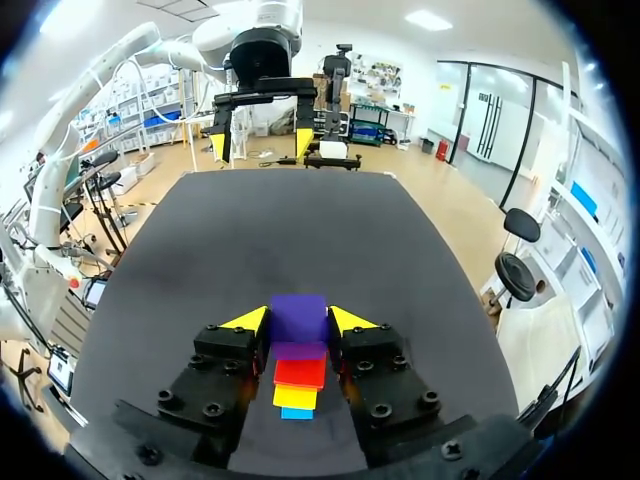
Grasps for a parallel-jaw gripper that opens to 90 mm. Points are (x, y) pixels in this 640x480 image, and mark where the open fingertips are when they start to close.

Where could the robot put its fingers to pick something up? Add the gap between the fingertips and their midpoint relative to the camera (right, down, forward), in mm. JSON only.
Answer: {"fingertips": [[262, 384], [332, 390]], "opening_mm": 55, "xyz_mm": [-7, 122, 132]}

